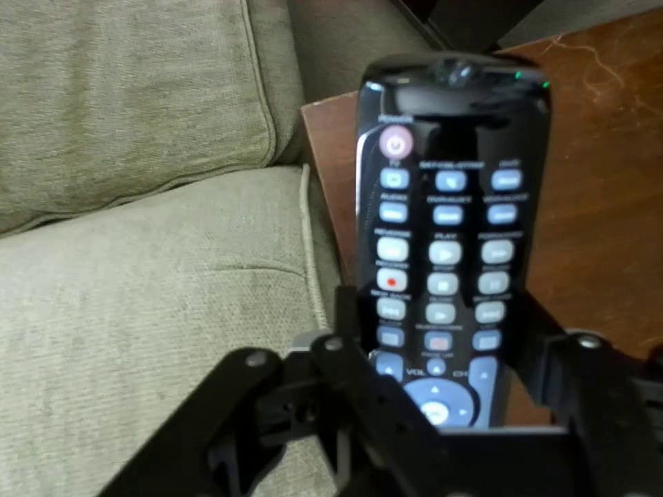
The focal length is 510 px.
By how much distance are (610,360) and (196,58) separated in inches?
20.70

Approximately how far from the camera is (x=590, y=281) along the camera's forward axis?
0.451 m

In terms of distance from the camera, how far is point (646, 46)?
0.425m

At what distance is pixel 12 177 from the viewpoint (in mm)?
560

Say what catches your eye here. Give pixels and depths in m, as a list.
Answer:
- sofa (103, 318): 0.331 m

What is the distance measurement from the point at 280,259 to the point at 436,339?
9.26 inches

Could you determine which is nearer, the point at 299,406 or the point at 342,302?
the point at 299,406

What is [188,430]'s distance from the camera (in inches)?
3.74

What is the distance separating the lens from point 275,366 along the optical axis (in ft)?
0.383

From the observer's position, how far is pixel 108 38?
0.533 m

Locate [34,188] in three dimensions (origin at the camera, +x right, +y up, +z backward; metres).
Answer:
(-0.327, 0.067, -0.566)

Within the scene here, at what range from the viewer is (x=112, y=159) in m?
0.560

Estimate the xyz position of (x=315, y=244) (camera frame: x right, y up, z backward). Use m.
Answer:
(-0.013, 0.003, -0.409)

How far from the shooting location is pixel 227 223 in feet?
1.307

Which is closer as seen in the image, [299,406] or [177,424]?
[177,424]

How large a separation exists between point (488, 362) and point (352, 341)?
0.166 ft

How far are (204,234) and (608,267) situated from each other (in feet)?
1.153

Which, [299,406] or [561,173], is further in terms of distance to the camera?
[561,173]
